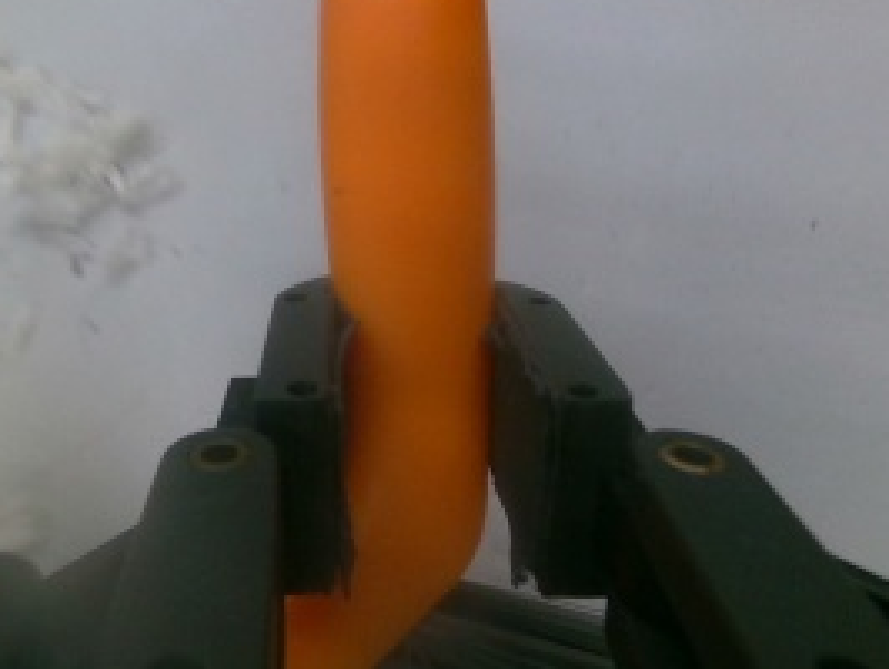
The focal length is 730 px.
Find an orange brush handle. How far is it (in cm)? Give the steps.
Pixel: (409, 145)
Opposite edges: (338, 295), (489, 303)
Span in the image = √((489 − 338)² + (303 − 295)²) = 151 px
True span ≈ 2.0 cm
Distance from the camera = focal length × true span ÷ span in the image = 730 × 2.0 ÷ 151 = 9.7 cm
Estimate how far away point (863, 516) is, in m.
0.137
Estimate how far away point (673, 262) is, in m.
0.176
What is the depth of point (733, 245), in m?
0.176
